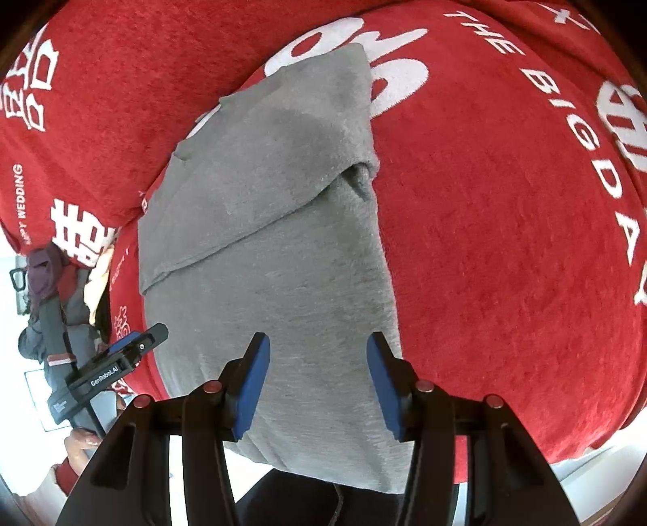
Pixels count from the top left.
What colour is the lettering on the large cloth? The lettering is white.
Estimate, in the real 3D scene, the distance from the red sofa cover near 505,242 to the point at 454,211. [cm] Leave out the unit. 3.7
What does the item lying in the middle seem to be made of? It seems to be made of soft fabric.
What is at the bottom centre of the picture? It is a pair of black gripper jaws with blue tips.
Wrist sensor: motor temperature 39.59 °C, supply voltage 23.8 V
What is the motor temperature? 39.59 °C
Compare the depth of the point at 250,320 and the red sofa cover near 505,242; which is closer to the camera? red sofa cover near 505,242
Checking: how far is the point at 344,301 from my camera right now? [cm] Leave out the unit. 16.2
Find the distance between the point at 418,101 and the camera. [cm] Leave out the unit. 14.3
